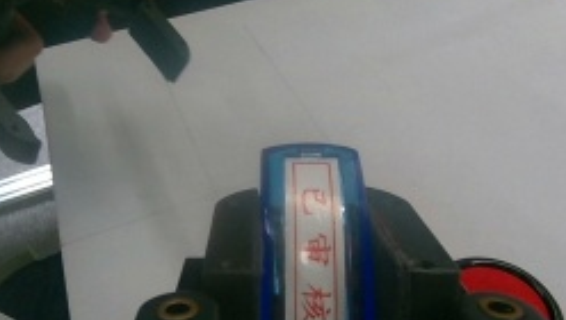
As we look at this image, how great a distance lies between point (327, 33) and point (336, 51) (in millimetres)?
30

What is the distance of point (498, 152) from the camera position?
1.170 ft

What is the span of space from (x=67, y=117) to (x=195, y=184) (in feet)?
0.46

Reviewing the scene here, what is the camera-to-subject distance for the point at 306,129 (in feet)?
1.26

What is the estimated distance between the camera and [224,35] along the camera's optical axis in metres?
0.48

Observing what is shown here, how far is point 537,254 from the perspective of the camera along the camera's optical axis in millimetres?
293

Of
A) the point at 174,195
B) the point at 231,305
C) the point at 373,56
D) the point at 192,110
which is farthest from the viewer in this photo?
the point at 373,56

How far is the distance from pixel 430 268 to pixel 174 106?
1.190 feet

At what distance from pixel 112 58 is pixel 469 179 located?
0.33 m

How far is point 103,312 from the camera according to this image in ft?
0.91

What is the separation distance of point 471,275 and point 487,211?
0.206 feet

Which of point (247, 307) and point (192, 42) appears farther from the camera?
point (192, 42)

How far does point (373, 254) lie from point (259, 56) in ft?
1.28

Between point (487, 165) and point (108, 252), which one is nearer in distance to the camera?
point (108, 252)

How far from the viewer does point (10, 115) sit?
0.686 feet

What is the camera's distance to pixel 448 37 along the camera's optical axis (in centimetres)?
46.1

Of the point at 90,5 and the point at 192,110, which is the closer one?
the point at 90,5

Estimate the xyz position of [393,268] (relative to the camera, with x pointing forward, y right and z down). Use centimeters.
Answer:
(7.6, 1.7, 1.7)

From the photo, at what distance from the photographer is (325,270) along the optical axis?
0.274ft

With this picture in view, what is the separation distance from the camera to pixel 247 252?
3.10 inches

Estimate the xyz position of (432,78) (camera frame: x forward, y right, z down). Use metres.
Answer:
(0.420, 0.122, -0.066)

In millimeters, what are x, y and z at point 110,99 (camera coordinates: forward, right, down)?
(423, -147, -51)

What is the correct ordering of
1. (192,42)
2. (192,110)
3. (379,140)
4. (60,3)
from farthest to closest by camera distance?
(192,42) → (192,110) → (379,140) → (60,3)
